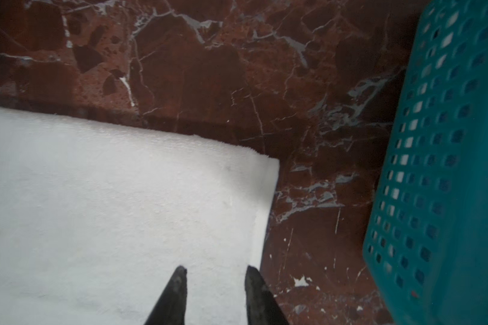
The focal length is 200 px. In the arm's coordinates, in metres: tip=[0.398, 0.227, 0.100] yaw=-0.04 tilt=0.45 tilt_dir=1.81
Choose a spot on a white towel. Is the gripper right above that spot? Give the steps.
White towel: pixel (74, 207)
Spot straight below the gripper: (224, 217)
Offset right in the image ≈ -0.144 m
Offset up in the image ≈ 0.005 m
Image right, in the arm's axes = (cos(yaw), sin(yaw)) = (cos(-0.04), sin(-0.04)) = (0.999, -0.040)
Image up, in the arm's axes = (-sin(yaw), cos(yaw)) = (0.040, 0.999)
Move = offset right · image right + offset up · image up = -0.144 · (0.999, -0.040) + 0.005 · (0.040, 0.999) = (-0.144, 0.011) m
Goal = tip + move = (0.398, 0.227) + (-0.144, 0.011) = (0.254, 0.238) m
Distance to move = √((-0.144)² + 0.011²) = 0.144 m
Lined up (within 0.02 m)? 0.144 ≥ 0.02, so no
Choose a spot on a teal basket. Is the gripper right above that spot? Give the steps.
Teal basket: pixel (422, 218)
Spot straight below the gripper: (224, 217)
Offset right in the image ≈ 0.108 m
Offset up in the image ≈ 0.021 m
Image right, in the arm's axes = (cos(yaw), sin(yaw)) = (cos(-0.04), sin(-0.04)) = (0.999, -0.040)
Image up, in the arm's axes = (-sin(yaw), cos(yaw)) = (0.040, 0.999)
Move = offset right · image right + offset up · image up = 0.108 · (0.999, -0.040) + 0.021 · (0.040, 0.999) = (0.109, 0.017) m
Goal = tip + move = (0.398, 0.227) + (0.109, 0.017) = (0.507, 0.244) m
Distance to move = √(0.109² + 0.017²) = 0.110 m
Lined up (within 0.02 m)? 0.110 ≥ 0.02, so no
